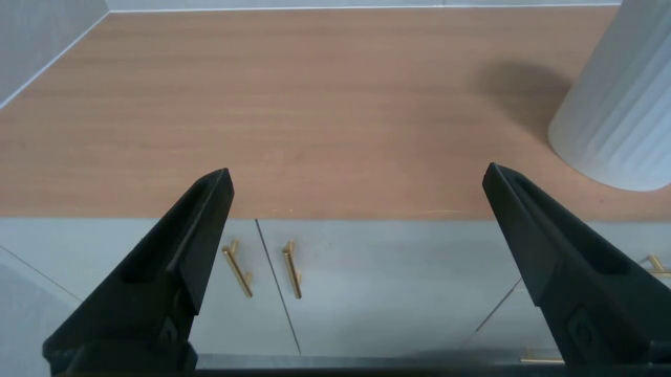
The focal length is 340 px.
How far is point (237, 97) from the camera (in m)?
0.553
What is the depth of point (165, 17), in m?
0.746
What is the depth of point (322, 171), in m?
0.449
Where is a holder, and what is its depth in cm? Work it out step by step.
Position in the image: (619, 115)
Edge pixels: (609, 26), (609, 184)
Apparent span = 184 - 26 = 158 px
Actual span ≈ 18.7 cm
Distance from the camera = focal length × actual span / apparent span = 340 × 18.7 / 158 = 40.2 cm
